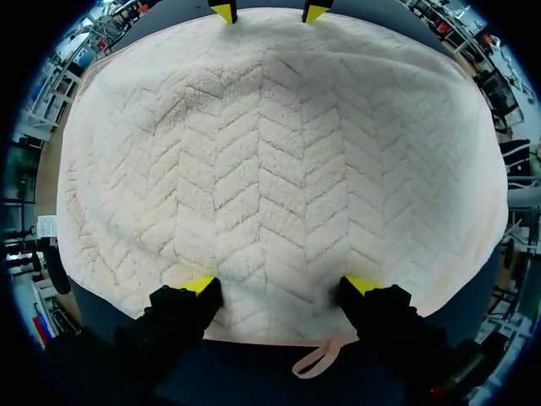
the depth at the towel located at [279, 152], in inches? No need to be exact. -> Roughly 4 in.
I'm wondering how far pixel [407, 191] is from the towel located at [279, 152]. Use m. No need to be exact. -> Roughly 0.09 m.
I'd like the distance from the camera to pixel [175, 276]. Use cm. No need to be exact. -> Roughly 10 cm from the viewpoint.
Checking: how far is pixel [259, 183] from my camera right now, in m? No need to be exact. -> Its depth is about 0.10 m.
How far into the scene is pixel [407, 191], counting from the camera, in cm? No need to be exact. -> Roughly 9 cm.
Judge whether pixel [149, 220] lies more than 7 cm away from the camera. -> yes
